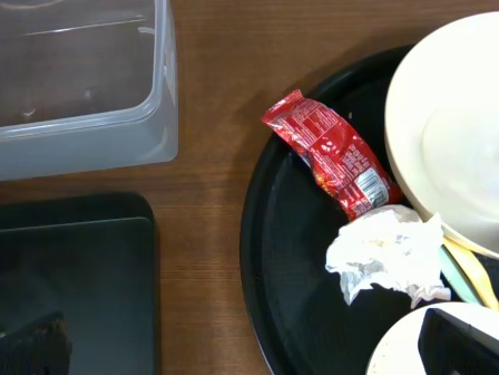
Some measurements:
Query: How long is the red sachet wrapper, as best you can tell?
a. 11.3 centimetres b. 6.3 centimetres
Result: a
Query: Not the length, the width: how wide is the red sachet wrapper?
a. 4.5 centimetres b. 6.6 centimetres c. 9.8 centimetres d. 14.4 centimetres
Result: a
Query: Camera-to-white tissue range?
a. 54.0 centimetres b. 254.7 centimetres c. 117.3 centimetres d. 24.9 centimetres
Result: d
Query: Camera-to-red sachet wrapper range?
a. 15.9 centimetres b. 28.0 centimetres
Result: b
